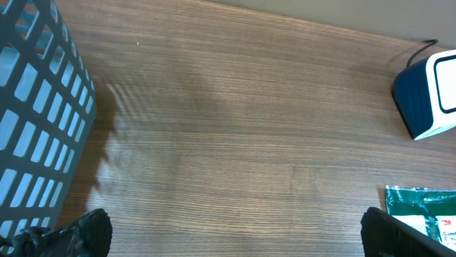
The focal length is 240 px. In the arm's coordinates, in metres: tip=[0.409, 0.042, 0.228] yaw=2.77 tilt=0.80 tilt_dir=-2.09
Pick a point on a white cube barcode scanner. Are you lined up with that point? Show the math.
White cube barcode scanner: pixel (433, 90)
Spot straight below the gripper: (208, 219)
Offset right in the image ≈ 0.319 m
Offset up in the image ≈ 0.183 m
Image right, in the arm's axes = (cos(yaw), sin(yaw)) = (cos(2.77), sin(2.77)) = (-0.932, 0.363)
Image up, in the arm's axes = (-sin(yaw), cos(yaw)) = (-0.363, -0.932)
Move = offset right * image right + offset up * image up = 0.319 * (-0.932, 0.363) + 0.183 * (-0.363, -0.932) = (-0.364, -0.055) m
New position = tip + move = (0.409, 0.042) + (-0.364, -0.055) = (0.045, -0.013) m
Length of the move = sqrt((-0.364)^2 + (-0.055)^2) = 0.368 m
Lined up (within 0.02 m)? 0.368 >= 0.02, so no
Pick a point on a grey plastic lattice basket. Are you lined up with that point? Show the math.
Grey plastic lattice basket: pixel (25, 127)
Spot straight below the gripper: (208, 219)
Offset right in the image ≈ -0.157 m
Offset up in the image ≈ 0.070 m
Image right, in the arm's axes = (cos(yaw), sin(yaw)) = (cos(2.77), sin(2.77)) = (-0.932, 0.363)
Image up, in the arm's axes = (-sin(yaw), cos(yaw)) = (-0.363, -0.932)
Move = offset right * image right + offset up * image up = -0.157 * (-0.932, 0.363) + 0.070 * (-0.363, -0.932) = (0.121, -0.122) m
New position = tip + move = (0.409, 0.042) + (0.121, -0.122) = (0.530, -0.080) m
Length of the move = sqrt(0.121^2 + (-0.122)^2) = 0.172 m
Lined up (within 0.02 m)? 0.172 >= 0.02, so no
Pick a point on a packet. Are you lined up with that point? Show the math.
Packet: pixel (426, 207)
Spot straight below the gripper: (208, 219)
Offset right in the image ≈ 0.332 m
Offset up in the image ≈ 0.020 m
Image right, in the arm's axes = (cos(yaw), sin(yaw)) = (cos(2.77), sin(2.77)) = (-0.932, 0.363)
Image up, in the arm's axes = (-sin(yaw), cos(yaw)) = (-0.363, -0.932)
Move = offset right * image right + offset up * image up = 0.332 * (-0.932, 0.363) + 0.020 * (-0.363, -0.932) = (-0.317, 0.102) m
New position = tip + move = (0.409, 0.042) + (-0.317, 0.102) = (0.092, 0.144) m
Length of the move = sqrt((-0.317)^2 + 0.102^2) = 0.333 m
Lined up (within 0.02 m)? 0.333 >= 0.02, so no
